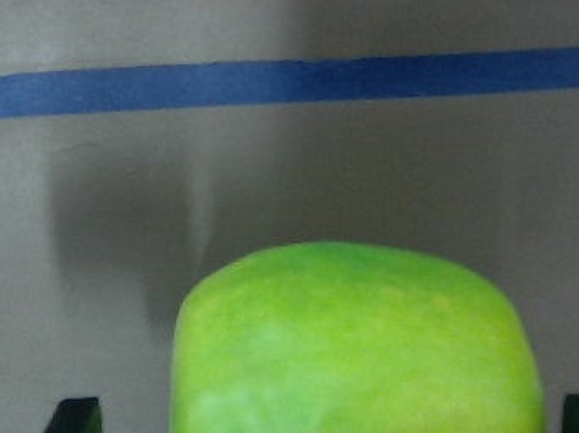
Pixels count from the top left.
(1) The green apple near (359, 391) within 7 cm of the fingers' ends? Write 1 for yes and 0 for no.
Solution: 1
